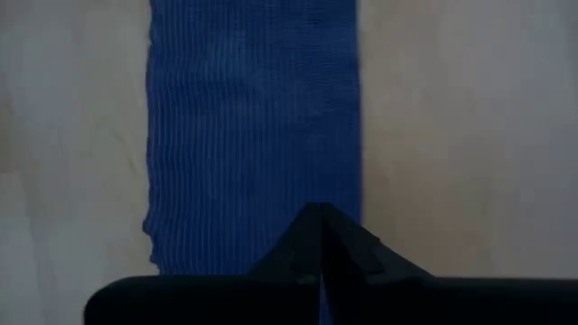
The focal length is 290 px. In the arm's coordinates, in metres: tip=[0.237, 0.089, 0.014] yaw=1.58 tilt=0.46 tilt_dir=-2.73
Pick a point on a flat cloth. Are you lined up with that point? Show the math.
Flat cloth: pixel (253, 126)
Where the gripper would land: (325, 208)
Offset right in the picture ≈ -0.033 m
Offset up in the picture ≈ 0.038 m
Picture right, in the arm's axes = (cos(yaw), sin(yaw)) = (cos(1.58), sin(1.58)) = (-0.009, 1.000)
Picture up, in the arm's axes = (-sin(yaw), cos(yaw)) = (-1.000, -0.009)
Move = offset right × picture right + offset up × picture up = -0.033 × (-0.009, 1.000) + 0.038 × (-1.000, -0.009) = (-0.038, -0.033) m
New position = tip + move = (0.237, 0.089) + (-0.038, -0.033) = (0.199, 0.056) m
Length of the move = √((-0.038)² + (-0.033)²) = 0.050 m
Lined up (within 0.02 m)? 0.050 ≥ 0.02, so no
